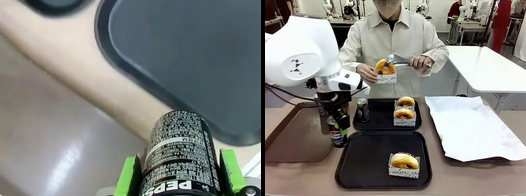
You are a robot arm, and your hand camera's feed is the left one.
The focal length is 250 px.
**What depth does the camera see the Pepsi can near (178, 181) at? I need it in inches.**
4.1 inches

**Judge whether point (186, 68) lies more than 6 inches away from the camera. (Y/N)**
Y

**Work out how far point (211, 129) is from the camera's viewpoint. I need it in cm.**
29.7 centimetres

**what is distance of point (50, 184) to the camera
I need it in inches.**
15.3 inches

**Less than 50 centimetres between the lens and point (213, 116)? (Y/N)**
Y

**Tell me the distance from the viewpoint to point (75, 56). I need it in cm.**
30.1 centimetres

